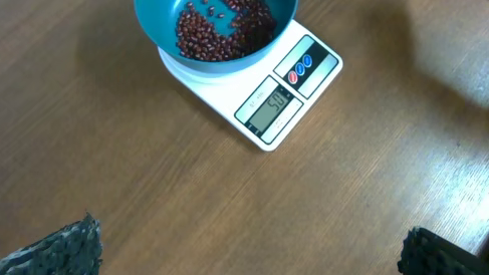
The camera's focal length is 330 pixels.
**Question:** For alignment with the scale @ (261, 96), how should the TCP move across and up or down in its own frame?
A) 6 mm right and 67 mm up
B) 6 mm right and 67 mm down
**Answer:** B

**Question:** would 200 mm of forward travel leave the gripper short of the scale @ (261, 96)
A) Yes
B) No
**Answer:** A

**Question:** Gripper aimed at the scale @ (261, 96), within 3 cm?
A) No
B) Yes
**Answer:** A

